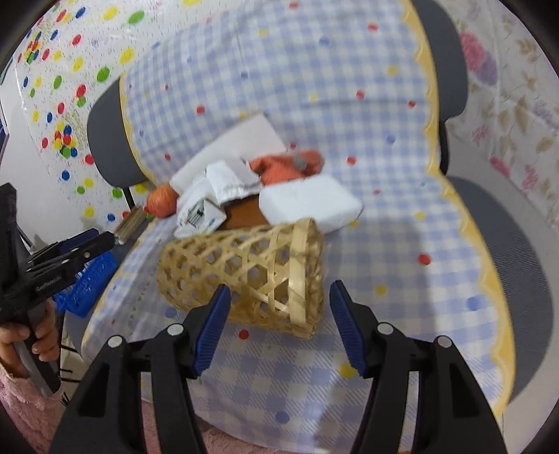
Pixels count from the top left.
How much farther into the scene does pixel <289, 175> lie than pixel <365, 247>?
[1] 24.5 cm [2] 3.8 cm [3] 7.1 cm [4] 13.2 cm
3
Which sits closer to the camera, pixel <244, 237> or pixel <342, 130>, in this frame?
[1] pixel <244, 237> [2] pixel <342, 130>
1
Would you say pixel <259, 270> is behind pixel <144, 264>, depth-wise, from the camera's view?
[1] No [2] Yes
1
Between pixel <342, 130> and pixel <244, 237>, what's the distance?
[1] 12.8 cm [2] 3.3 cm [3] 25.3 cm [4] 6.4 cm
3
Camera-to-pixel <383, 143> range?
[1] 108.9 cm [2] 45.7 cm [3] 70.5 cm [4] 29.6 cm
4
